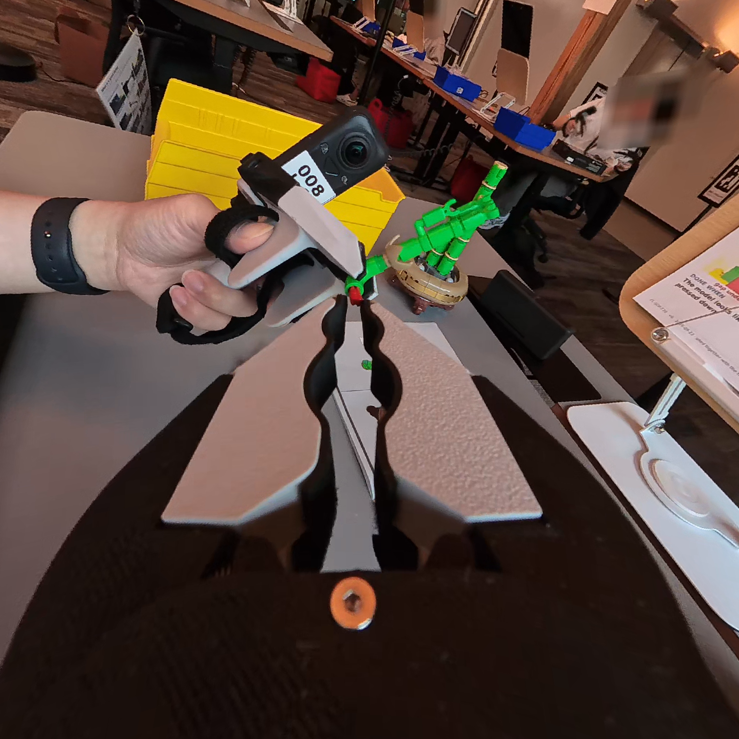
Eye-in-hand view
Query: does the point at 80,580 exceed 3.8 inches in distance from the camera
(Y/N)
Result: N.
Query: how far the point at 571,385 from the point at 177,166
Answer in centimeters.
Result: 53.4 centimeters.
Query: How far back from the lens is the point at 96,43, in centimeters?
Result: 199.3 centimeters.
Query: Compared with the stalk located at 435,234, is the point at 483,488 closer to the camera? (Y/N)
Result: Y.
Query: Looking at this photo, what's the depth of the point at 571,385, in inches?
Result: 20.4 inches.
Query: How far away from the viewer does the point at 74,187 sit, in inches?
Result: 16.1 inches.
